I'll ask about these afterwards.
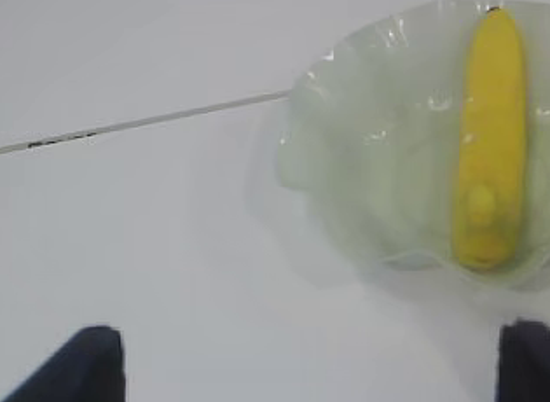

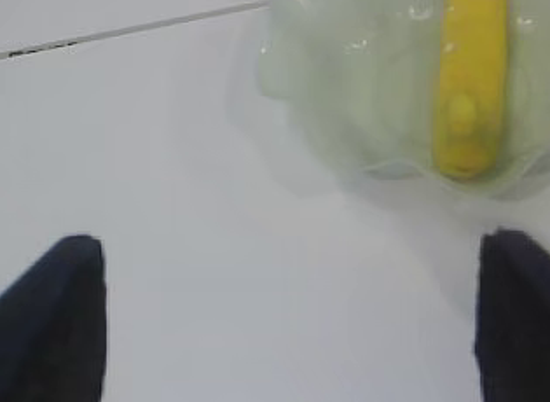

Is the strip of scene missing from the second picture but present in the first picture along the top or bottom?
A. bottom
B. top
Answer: B
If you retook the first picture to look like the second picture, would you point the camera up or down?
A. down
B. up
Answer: A
